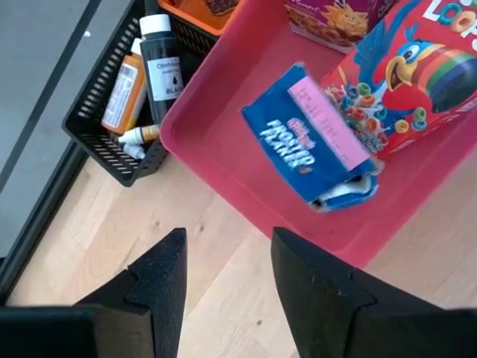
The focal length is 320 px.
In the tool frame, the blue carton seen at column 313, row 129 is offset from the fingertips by 5.1 cm to the right, 2.3 cm up and 7.4 cm forward.
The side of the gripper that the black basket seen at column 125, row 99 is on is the left.
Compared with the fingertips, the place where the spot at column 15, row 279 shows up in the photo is lower.
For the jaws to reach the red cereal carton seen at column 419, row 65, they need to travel 12.4 cm to the right, 5.6 cm up and 11.0 cm forward.
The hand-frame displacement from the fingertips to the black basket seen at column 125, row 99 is 8.2 cm to the left, 2.3 cm up and 23.3 cm forward.
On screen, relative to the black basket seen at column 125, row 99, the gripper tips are lower.
